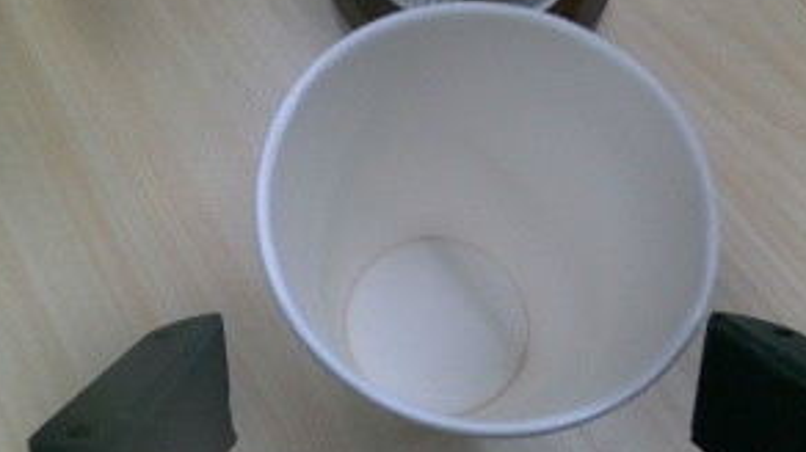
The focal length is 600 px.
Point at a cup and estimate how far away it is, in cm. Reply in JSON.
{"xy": [487, 186], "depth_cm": 15.8}
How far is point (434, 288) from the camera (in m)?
0.190
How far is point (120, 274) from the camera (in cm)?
18.7
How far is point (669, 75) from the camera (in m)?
0.220
